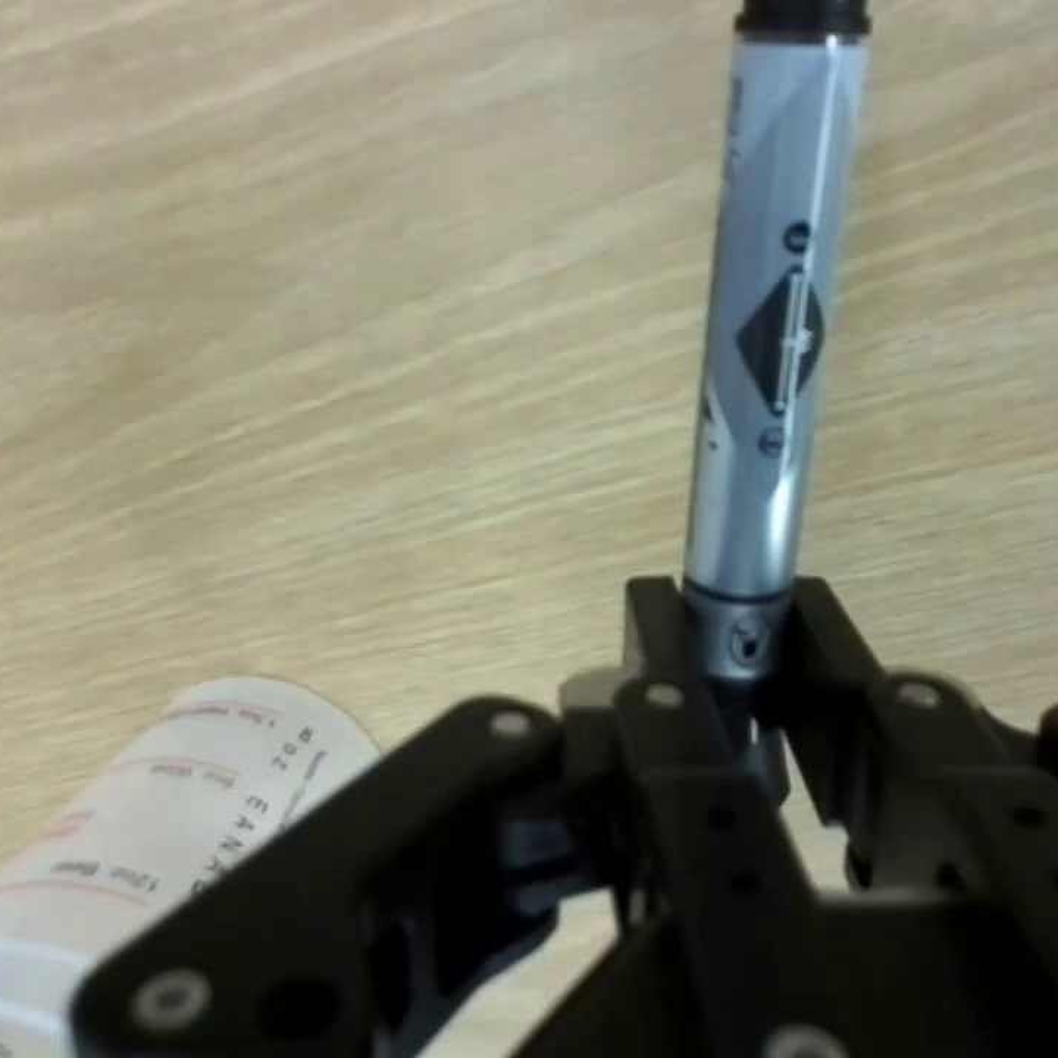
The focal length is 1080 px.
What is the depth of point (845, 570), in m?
0.236
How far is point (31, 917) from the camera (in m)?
0.193
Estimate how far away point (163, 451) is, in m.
0.254
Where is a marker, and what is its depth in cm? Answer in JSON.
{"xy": [797, 68], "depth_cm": 12.6}
